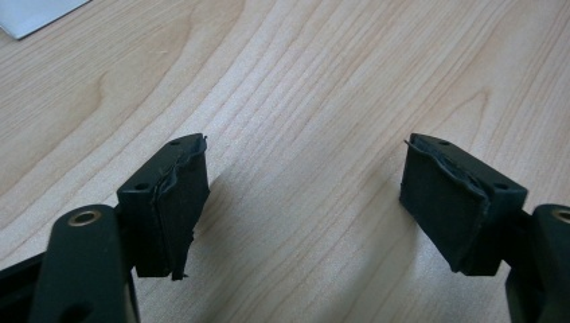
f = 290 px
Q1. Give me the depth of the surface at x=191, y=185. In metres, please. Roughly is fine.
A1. 0.08

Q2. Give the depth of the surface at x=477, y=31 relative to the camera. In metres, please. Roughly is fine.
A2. 0.14

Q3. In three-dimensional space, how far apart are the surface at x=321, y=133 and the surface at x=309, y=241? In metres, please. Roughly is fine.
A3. 0.04

